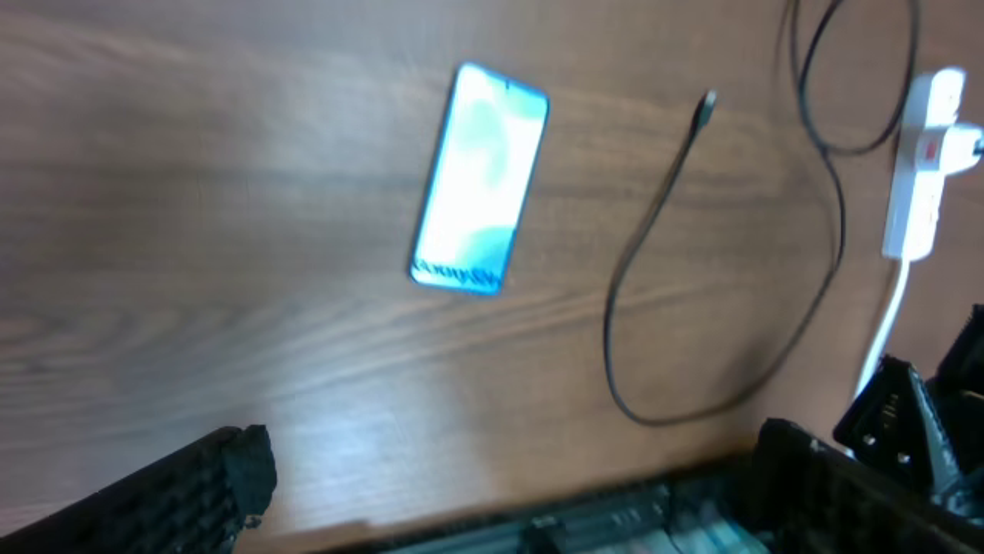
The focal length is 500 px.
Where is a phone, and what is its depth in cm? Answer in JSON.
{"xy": [497, 108], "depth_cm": 35.1}
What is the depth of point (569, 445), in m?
0.47
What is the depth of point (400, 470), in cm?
40.6
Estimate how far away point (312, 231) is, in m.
0.33
